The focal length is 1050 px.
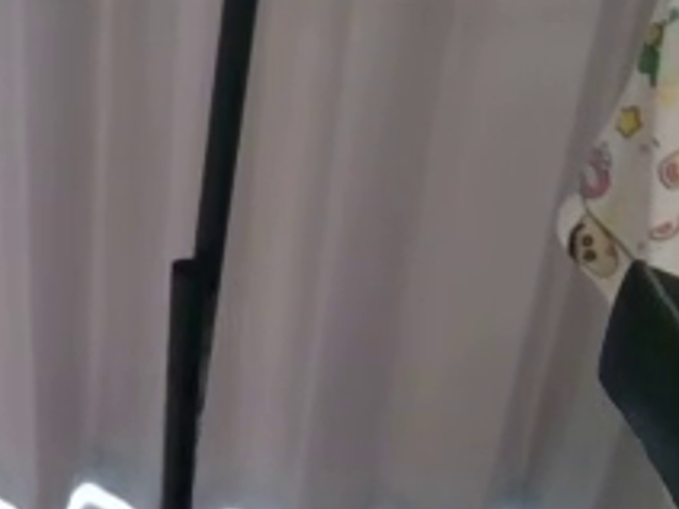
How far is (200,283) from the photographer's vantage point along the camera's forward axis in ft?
2.346

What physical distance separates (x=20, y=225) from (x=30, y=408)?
0.276 m

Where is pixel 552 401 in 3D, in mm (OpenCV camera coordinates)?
(273, 197, 1451)

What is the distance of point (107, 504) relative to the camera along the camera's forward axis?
4.890ft

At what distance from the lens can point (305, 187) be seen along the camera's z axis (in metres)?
1.288

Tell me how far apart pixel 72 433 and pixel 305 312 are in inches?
15.09

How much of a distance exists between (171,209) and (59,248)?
15.0 centimetres

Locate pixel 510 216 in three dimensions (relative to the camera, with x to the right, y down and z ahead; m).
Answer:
(0.199, -0.044, 1.333)

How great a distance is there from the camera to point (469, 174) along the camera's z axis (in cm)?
130.6

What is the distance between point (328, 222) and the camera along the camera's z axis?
1.305 m

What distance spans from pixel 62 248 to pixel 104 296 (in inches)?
3.90

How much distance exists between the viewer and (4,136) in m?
1.199

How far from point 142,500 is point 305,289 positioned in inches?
16.80

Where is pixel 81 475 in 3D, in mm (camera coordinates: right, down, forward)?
(-378, 326, 1493)

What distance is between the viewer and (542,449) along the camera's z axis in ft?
4.881

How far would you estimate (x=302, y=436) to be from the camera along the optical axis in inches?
56.87

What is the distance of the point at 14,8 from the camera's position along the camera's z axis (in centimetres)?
112.6

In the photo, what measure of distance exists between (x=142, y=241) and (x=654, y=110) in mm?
691
